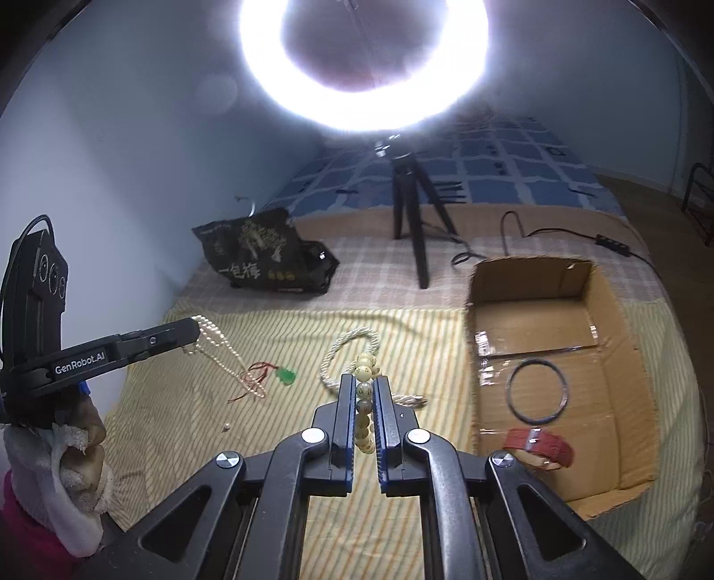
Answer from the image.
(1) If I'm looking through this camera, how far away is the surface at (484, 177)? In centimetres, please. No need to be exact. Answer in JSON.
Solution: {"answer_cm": 57}
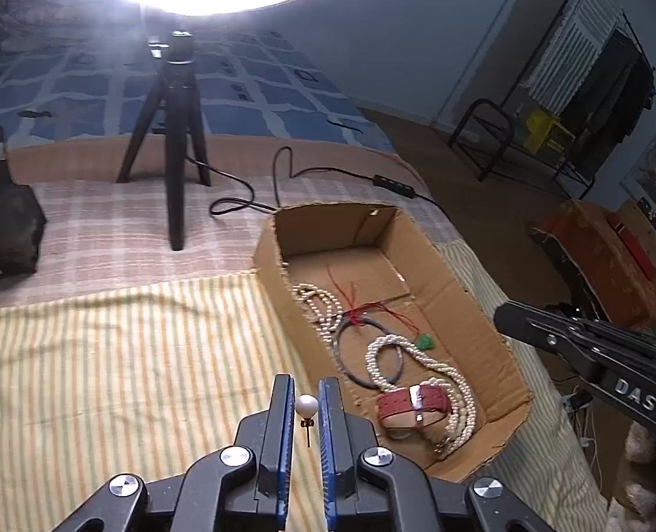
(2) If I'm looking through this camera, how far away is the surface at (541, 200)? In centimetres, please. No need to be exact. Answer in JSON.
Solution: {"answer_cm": 211}
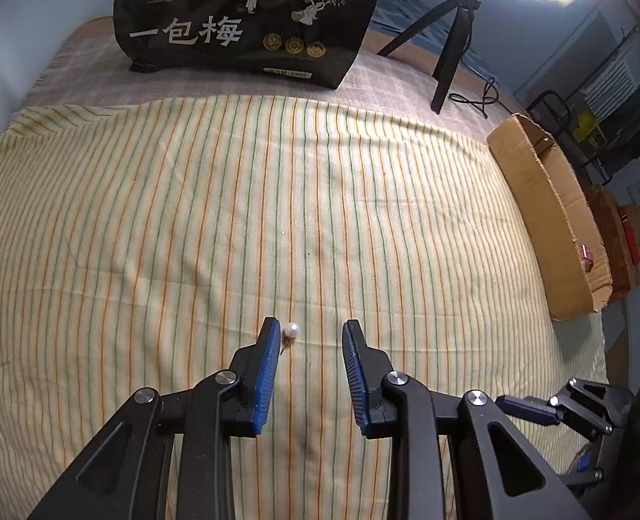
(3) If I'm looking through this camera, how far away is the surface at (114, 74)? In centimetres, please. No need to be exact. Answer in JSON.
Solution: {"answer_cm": 17}
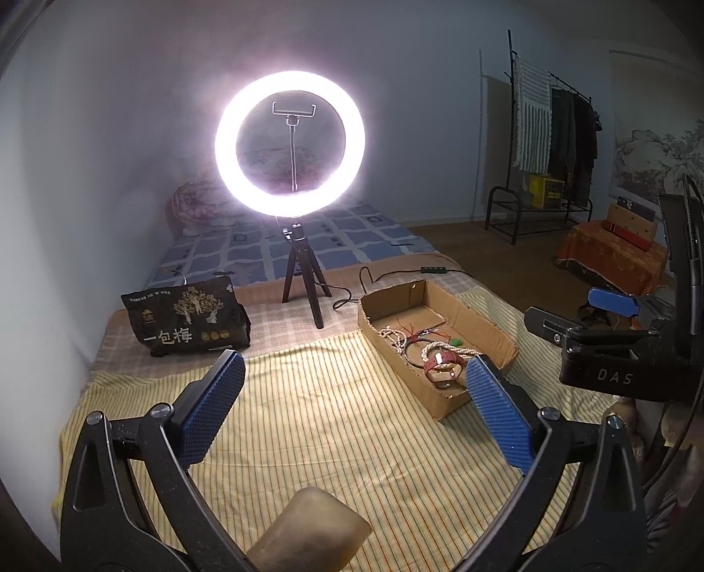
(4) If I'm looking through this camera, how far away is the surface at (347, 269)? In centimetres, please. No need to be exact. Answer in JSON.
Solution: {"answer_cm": 74}
